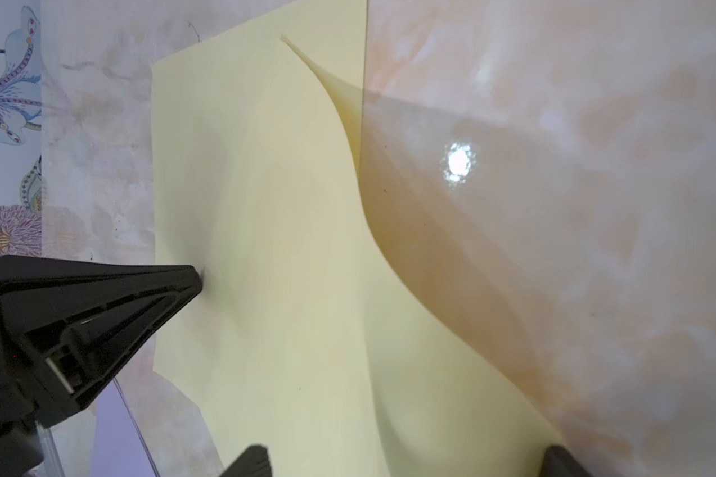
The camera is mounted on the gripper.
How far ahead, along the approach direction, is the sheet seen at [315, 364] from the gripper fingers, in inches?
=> About 2 inches
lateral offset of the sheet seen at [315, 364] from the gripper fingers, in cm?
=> 4 centimeters left
